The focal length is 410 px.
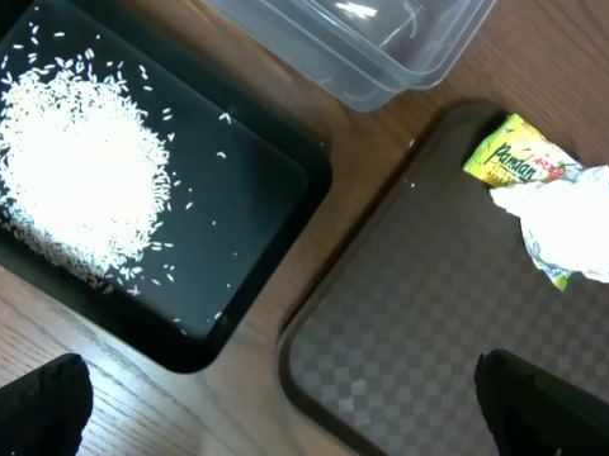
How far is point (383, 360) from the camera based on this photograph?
0.336m

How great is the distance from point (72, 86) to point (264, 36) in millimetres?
151

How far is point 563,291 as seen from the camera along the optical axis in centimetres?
37.2

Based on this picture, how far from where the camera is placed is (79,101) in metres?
0.298

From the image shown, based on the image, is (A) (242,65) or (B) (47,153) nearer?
(B) (47,153)

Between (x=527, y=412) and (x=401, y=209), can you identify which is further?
(x=401, y=209)

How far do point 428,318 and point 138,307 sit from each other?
0.230 m

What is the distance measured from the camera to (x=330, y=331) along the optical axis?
1.077 feet

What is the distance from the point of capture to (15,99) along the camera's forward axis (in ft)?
0.948

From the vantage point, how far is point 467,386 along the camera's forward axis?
1.150 feet

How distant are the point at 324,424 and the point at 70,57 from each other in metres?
0.344

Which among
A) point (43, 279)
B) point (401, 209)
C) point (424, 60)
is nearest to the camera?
point (43, 279)

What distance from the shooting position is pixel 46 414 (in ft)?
0.255

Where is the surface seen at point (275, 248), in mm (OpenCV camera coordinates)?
(-23, 16, 321)

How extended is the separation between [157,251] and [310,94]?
175 mm

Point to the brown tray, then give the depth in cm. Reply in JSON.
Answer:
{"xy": [429, 348], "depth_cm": 34.5}

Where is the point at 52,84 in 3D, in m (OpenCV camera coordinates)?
(-0.188, -0.108, 0.295)

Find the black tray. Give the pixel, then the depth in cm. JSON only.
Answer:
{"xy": [258, 165], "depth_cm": 32.4}

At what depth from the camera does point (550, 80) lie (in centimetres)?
38.4
